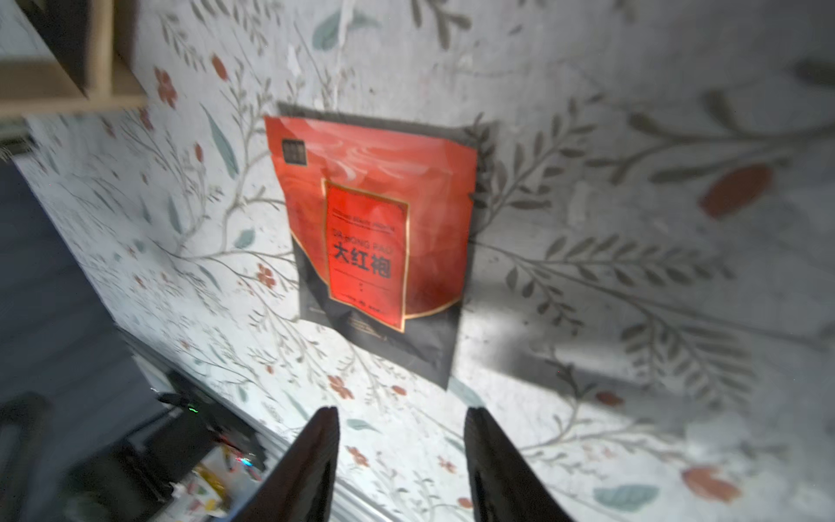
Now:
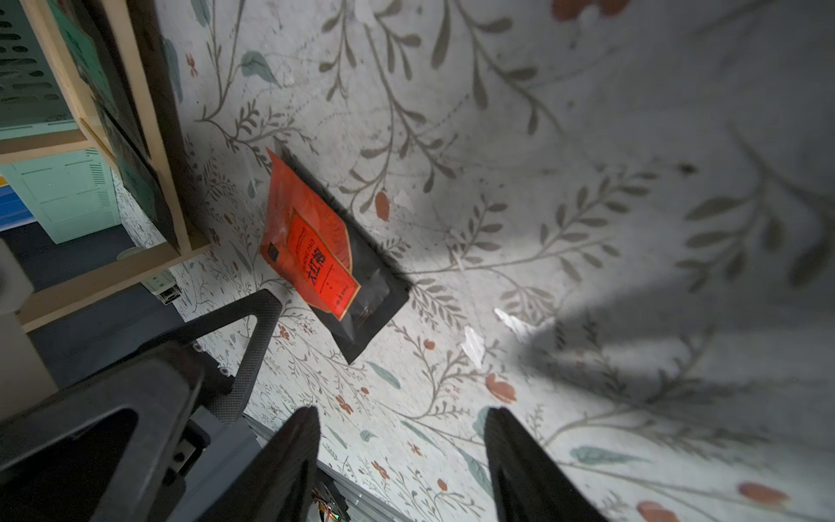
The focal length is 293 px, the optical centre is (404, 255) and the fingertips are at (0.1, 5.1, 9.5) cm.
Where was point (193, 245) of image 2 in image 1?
[114, 89]
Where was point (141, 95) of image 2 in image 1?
out of view
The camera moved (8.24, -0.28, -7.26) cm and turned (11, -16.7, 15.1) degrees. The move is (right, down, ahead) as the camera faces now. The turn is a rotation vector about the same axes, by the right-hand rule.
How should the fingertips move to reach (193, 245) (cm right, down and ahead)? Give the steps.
Match in image 1: (114, 89)
Lens distortion: small
Without the rotation = (114, 89) rotated by (-11, 16.7, -15.1) degrees = (241, 231)
Disparity in x = 241 - 193 = 48 px
Pixels from centre = 241 - 404 = -163 px
Depth = (focal length * move right - pixels from centre * move ahead) / disparity = (293 * 8.24 - (-163) * (-7.26)) / 48 = (2414.32 - 1183.38) / 48 = 1230.94 / 48 = 25.6 cm
Right of the camera = (x - centre x) * depth / focal length = (193 - 404) * 25.6 / 293 = -18.4 cm
Down from the camera = (y - centre y) * depth / focal length = (245 - 255) * 25.6 / 293 = -0.9 cm
Offset = (right, down, depth) - fingertips = (-18.4, -0.9, 25.6) - (0.1, 5.1, 9.5) = (-18.5, -6.0, 16.1) cm
Between the fingers? no
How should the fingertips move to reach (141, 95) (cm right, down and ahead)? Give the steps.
Match in image 1: out of view, so can't triangulate
Depth: about 15.8 cm
Right of the camera: about -14.2 cm
Down from the camera: about -8.1 cm
Offset = (right, down, depth) - fingertips = (-14.2, -8.1, 15.8) - (0.1, 5.1, 9.5) = (-14.3, -13.2, 6.3) cm
Between the fingers? no
